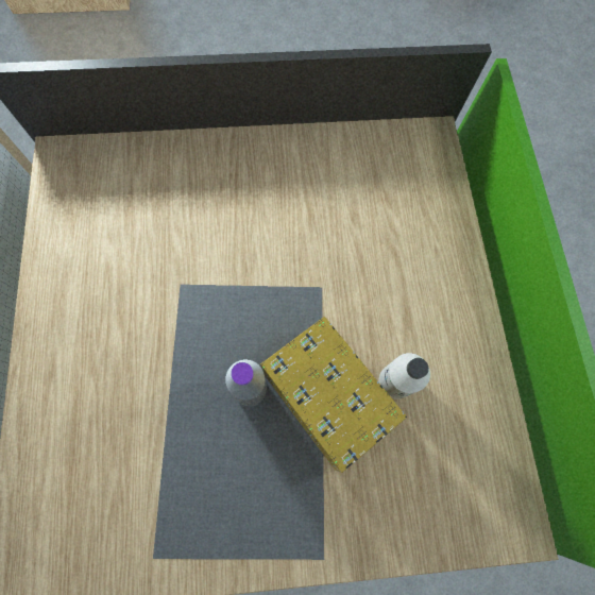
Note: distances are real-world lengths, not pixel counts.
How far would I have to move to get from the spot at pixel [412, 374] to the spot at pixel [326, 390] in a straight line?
approximately 5.2 in
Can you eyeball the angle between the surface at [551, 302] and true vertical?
approximately 0 degrees
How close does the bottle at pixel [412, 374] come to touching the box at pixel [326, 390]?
approximately 0.7 in
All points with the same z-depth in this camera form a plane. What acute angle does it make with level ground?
approximately 19 degrees
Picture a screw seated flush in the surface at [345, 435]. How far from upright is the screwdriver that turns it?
approximately 0 degrees
